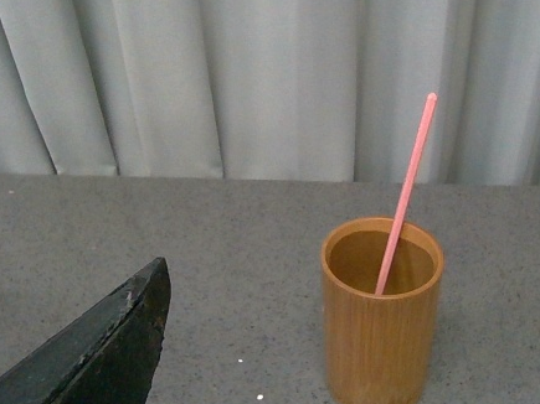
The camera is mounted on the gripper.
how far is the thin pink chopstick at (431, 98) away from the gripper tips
26.5 cm
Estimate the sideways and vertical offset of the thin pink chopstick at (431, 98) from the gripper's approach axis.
right by 6.7 cm, down by 6.7 cm
